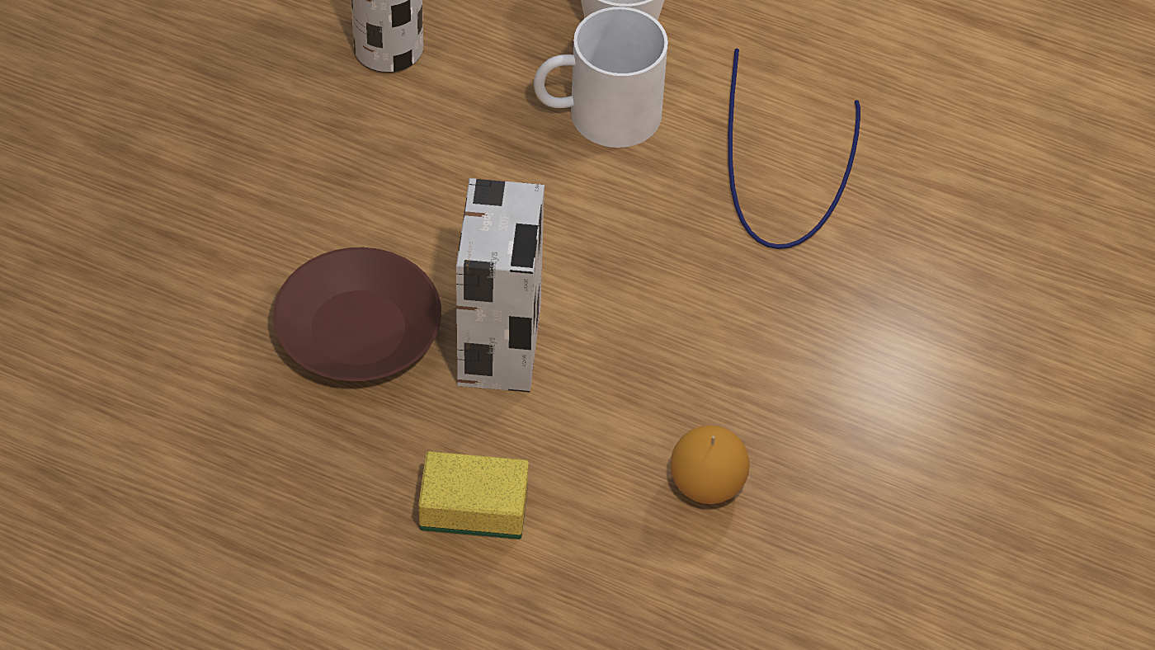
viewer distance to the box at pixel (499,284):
2.14 metres
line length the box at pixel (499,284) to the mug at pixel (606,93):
0.30 metres
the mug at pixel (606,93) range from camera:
2.37 metres
